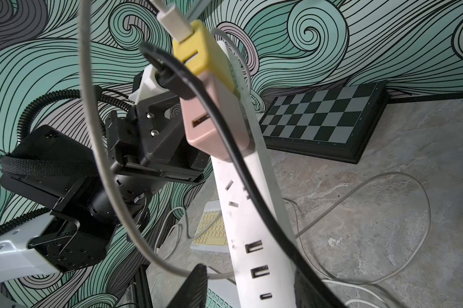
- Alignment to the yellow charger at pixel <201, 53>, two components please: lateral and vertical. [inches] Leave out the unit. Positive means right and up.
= -1.1, 3.6
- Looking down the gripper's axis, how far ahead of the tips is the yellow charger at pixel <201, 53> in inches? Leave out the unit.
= 2.8
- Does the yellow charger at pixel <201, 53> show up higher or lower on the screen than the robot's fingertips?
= higher
